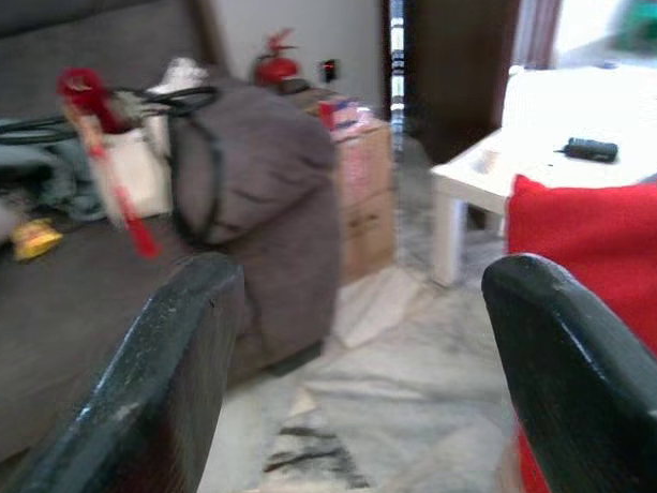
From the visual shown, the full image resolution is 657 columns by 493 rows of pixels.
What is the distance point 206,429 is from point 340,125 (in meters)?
0.923

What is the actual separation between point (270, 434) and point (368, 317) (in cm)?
34.9

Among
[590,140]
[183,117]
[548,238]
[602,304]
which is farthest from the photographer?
[590,140]

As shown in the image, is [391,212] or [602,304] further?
[391,212]

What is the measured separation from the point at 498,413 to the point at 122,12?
3.656ft

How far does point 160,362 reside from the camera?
0.060 m

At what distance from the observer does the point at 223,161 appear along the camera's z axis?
0.653 m

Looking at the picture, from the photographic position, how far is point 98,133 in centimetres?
65.3

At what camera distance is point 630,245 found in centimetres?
28.5

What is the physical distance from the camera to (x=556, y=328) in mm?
70

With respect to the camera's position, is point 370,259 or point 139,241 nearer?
point 139,241

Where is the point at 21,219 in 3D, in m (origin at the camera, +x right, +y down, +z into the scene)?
(-0.490, -0.044, 0.699)

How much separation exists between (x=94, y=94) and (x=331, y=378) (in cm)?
68.8

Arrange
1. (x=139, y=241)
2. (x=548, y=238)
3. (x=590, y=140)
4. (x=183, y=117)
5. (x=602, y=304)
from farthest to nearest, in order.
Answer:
(x=590, y=140) > (x=183, y=117) > (x=139, y=241) > (x=548, y=238) > (x=602, y=304)

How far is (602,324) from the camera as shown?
0.066m

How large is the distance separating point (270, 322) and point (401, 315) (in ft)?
1.188

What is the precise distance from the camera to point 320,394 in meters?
0.912

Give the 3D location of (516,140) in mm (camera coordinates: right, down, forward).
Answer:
(426, -240, 984)

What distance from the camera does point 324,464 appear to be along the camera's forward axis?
0.805 m

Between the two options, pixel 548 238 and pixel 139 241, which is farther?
pixel 139 241

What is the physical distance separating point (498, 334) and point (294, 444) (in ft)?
2.741

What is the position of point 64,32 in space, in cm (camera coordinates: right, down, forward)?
(-53.5, -43.4, 88.7)

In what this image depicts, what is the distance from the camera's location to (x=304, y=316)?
2.823ft
